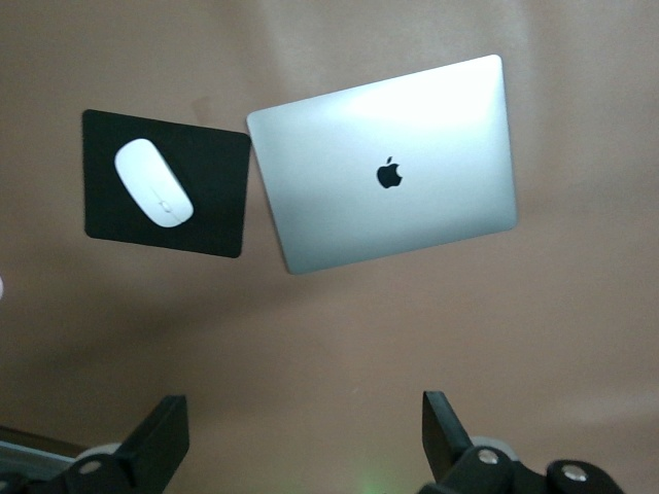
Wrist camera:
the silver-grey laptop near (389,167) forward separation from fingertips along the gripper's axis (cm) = 34
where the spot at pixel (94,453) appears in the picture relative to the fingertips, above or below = below
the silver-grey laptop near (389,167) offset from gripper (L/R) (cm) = 8 right
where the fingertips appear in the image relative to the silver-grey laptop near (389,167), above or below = below
